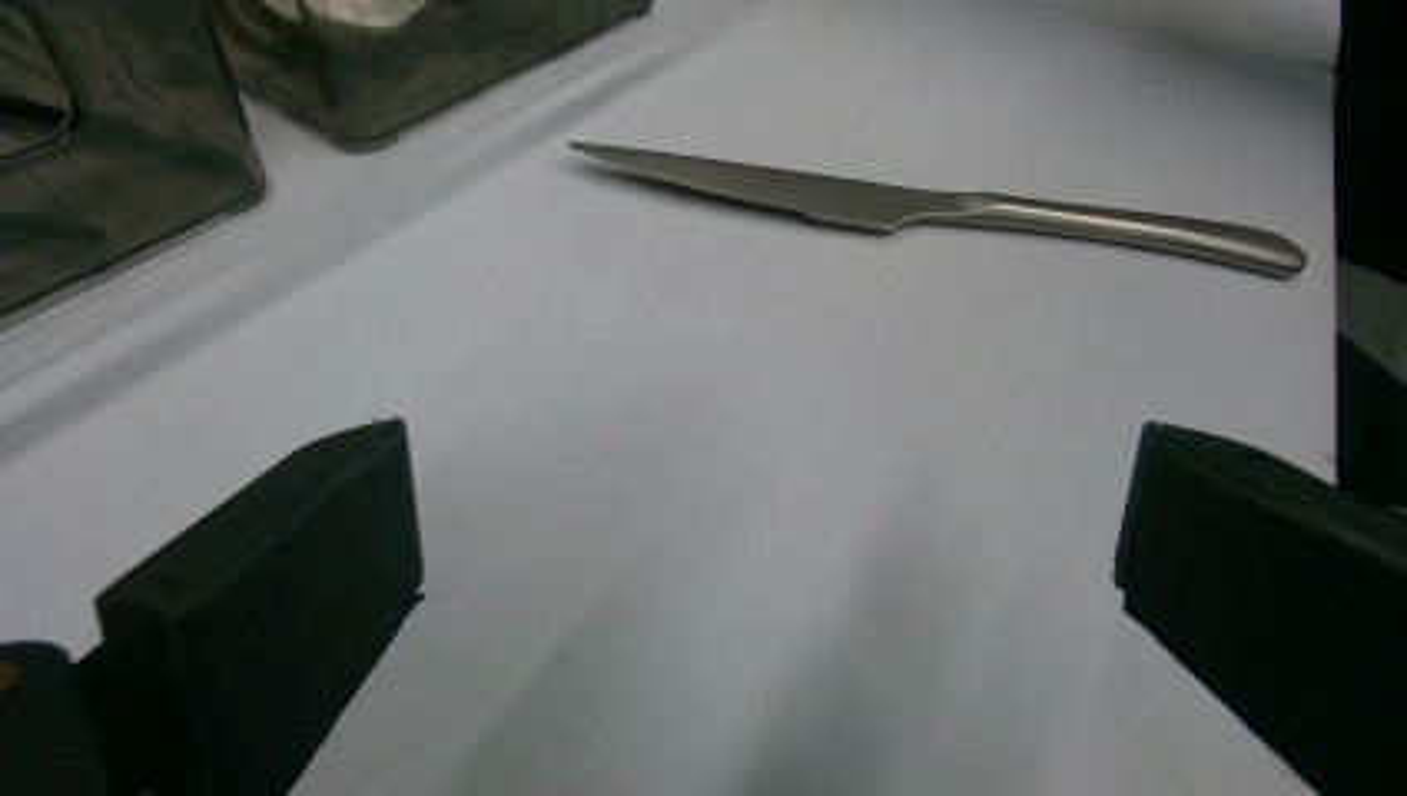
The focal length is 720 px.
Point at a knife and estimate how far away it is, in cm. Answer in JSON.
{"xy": [930, 207], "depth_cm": 22.0}
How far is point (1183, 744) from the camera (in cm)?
13.1
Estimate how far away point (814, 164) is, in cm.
23.6
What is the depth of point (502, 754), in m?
0.12
